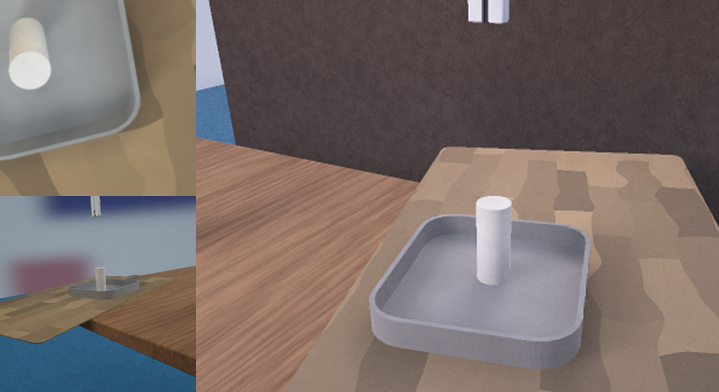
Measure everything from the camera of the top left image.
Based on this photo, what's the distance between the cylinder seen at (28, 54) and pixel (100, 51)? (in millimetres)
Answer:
103 mm
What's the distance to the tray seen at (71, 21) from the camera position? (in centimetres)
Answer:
35.1 cm
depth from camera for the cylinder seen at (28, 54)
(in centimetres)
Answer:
28.1 cm
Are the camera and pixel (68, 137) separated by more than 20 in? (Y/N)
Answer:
N
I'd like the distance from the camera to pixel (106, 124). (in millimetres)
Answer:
401 mm
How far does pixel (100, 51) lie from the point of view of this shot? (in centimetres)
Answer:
37.1 cm
